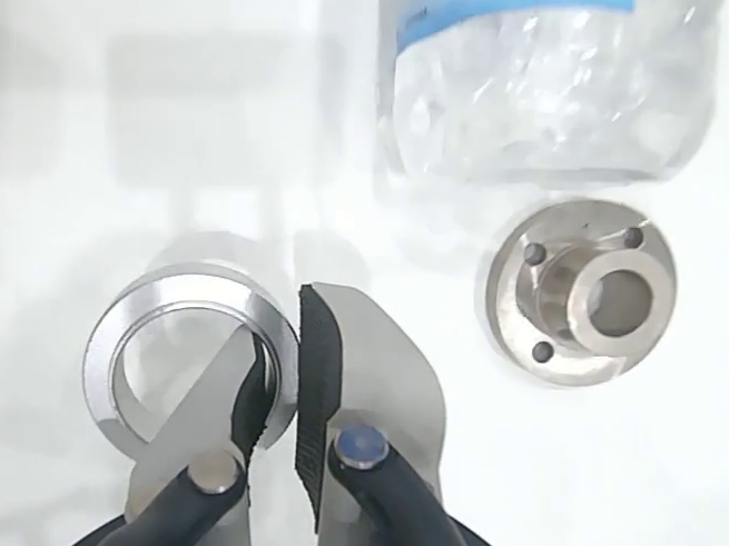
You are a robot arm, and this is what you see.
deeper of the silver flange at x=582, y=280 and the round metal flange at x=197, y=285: The silver flange.
